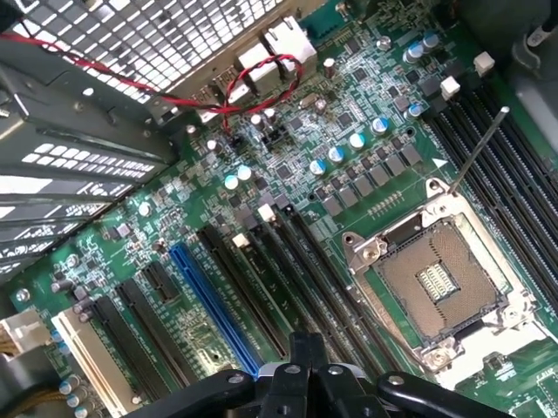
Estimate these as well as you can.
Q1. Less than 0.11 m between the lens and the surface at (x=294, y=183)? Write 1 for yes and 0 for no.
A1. 0

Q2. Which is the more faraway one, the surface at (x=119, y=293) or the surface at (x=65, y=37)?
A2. the surface at (x=119, y=293)

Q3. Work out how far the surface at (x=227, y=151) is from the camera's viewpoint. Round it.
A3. 0.21 m

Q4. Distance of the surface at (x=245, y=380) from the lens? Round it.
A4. 0.09 m

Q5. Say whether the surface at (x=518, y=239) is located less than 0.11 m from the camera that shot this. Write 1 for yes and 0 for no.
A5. 0

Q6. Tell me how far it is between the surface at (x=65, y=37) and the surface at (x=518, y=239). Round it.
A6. 0.23 m

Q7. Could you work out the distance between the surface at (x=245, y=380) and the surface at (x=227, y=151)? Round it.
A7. 0.14 m

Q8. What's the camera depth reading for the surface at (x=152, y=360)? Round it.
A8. 0.21 m

